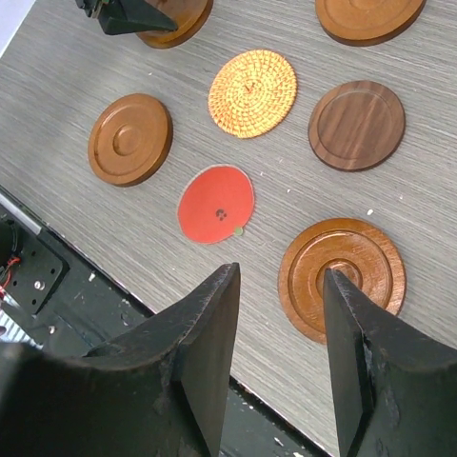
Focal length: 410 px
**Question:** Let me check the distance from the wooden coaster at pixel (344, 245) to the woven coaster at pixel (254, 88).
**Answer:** 19.3 centimetres

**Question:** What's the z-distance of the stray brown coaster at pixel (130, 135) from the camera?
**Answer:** 46.7 centimetres

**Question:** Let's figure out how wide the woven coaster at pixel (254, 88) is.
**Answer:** 9.6 centimetres

